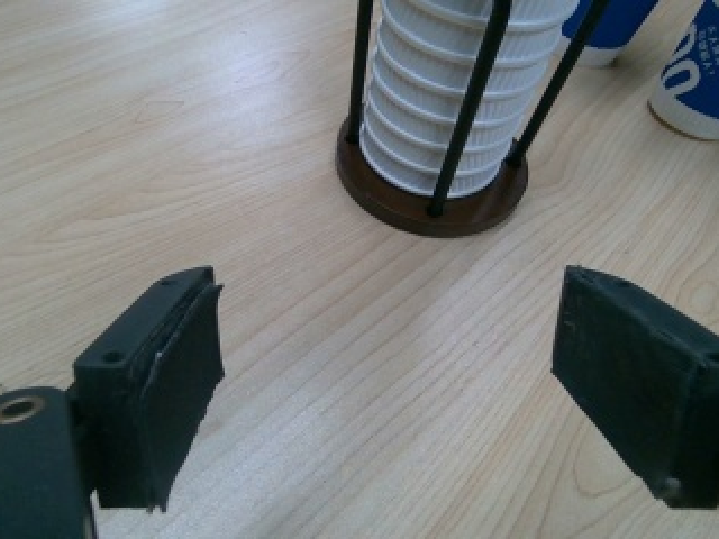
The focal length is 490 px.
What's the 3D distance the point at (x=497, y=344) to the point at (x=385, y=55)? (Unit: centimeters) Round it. Close to 14 centimeters.
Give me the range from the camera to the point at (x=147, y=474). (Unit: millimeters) Maybe 67 millimeters.
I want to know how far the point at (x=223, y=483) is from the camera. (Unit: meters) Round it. I'd estimate 0.17 meters.
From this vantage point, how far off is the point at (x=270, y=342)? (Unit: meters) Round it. About 0.21 meters from the camera.
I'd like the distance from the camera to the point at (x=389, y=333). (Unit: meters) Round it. The depth is 0.22 meters.
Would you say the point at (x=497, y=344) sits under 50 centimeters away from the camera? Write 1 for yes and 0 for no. 1
